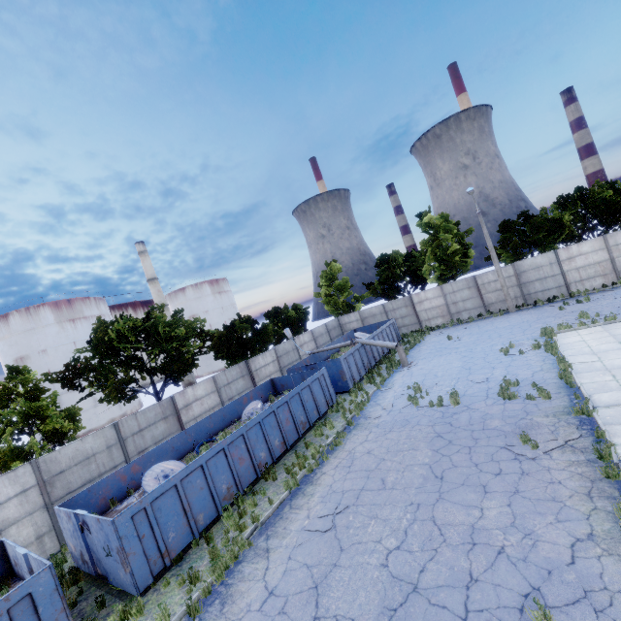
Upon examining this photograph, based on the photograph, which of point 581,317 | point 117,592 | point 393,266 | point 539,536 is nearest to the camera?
point 539,536

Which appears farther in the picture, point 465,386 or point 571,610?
point 465,386

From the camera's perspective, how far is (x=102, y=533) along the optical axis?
8547 mm

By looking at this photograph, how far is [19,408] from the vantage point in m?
16.5

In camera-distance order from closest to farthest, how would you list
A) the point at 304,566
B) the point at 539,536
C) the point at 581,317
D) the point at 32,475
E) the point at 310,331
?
the point at 539,536 < the point at 304,566 < the point at 32,475 < the point at 581,317 < the point at 310,331

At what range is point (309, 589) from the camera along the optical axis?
22.4 ft

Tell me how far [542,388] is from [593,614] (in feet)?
26.8

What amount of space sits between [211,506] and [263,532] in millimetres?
2222

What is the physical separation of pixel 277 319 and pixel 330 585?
87.5 feet

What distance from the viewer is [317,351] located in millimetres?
24031

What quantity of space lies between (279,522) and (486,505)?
18.9 feet

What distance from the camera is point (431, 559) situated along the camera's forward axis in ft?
21.4

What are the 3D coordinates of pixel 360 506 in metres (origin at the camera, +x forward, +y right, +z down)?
(8.84, 1.42, 5.60)

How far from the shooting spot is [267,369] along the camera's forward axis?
2378cm

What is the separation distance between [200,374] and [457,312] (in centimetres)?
4763

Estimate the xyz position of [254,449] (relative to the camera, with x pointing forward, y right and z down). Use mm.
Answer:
(12367, -2222, 5546)

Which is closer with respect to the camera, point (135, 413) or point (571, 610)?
point (571, 610)

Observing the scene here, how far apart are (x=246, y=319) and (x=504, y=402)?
19.2 meters

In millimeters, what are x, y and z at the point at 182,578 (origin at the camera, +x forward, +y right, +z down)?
(8234, -3384, 7115)

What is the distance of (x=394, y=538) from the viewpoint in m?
7.39

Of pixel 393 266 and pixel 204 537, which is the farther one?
pixel 393 266

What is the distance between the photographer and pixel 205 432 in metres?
15.5

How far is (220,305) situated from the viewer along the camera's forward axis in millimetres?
60469
